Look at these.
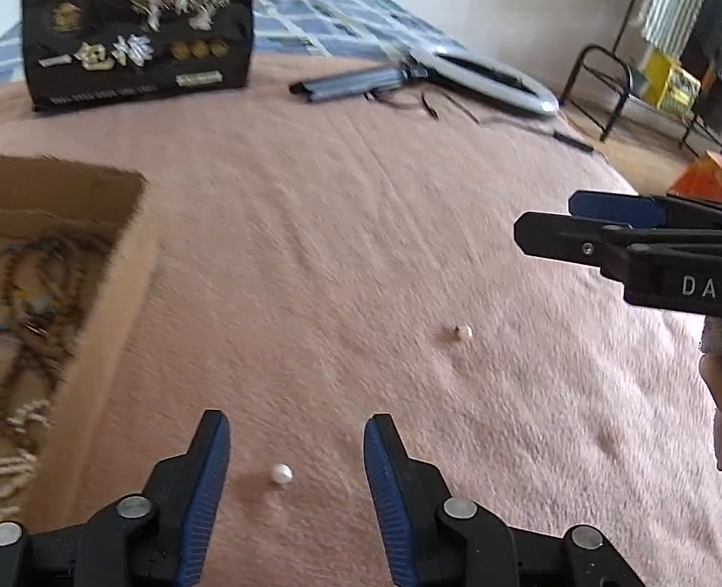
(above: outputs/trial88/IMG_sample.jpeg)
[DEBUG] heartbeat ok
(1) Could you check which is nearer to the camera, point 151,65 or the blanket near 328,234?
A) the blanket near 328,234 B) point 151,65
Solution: A
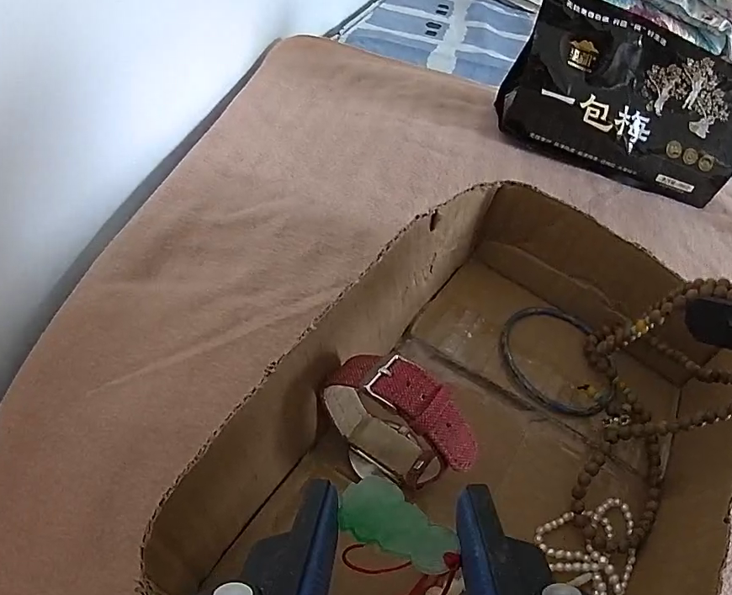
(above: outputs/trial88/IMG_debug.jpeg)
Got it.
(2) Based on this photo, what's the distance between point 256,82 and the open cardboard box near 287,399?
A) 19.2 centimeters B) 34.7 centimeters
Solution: B
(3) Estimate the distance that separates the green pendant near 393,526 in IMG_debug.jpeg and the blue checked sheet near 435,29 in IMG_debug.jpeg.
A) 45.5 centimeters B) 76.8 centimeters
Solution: B
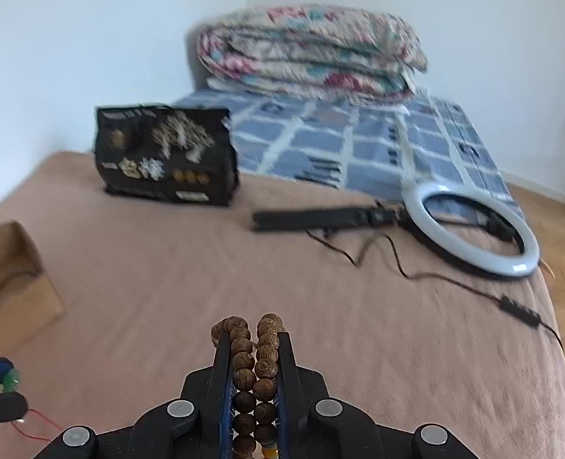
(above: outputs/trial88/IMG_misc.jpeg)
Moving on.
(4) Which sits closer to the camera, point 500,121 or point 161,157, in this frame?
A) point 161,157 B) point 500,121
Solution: A
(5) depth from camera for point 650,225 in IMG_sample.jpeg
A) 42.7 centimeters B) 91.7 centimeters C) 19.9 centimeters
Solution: C
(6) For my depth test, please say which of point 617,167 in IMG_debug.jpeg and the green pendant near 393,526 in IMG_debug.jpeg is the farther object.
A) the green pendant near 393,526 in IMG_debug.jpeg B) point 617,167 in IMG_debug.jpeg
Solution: B
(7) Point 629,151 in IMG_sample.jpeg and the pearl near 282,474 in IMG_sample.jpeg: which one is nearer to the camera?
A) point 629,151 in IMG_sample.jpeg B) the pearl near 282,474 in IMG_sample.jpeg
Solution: B
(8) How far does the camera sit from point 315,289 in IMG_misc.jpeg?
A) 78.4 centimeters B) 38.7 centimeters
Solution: B
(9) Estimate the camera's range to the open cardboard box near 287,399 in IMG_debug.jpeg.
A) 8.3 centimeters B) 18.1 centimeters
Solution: B
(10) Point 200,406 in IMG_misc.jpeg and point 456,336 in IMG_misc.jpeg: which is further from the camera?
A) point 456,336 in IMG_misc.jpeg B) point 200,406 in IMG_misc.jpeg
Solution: A
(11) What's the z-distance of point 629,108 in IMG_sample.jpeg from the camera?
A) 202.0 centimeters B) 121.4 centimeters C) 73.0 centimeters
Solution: A
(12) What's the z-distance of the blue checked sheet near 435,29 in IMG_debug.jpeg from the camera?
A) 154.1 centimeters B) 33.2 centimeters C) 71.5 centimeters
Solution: C
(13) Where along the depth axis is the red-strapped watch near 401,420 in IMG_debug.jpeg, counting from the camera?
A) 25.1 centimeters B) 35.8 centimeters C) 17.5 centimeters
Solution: C
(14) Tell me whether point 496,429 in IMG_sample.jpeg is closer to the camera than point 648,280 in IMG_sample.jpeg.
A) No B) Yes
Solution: A
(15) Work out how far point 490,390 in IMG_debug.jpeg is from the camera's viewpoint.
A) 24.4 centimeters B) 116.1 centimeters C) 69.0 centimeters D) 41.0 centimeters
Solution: A
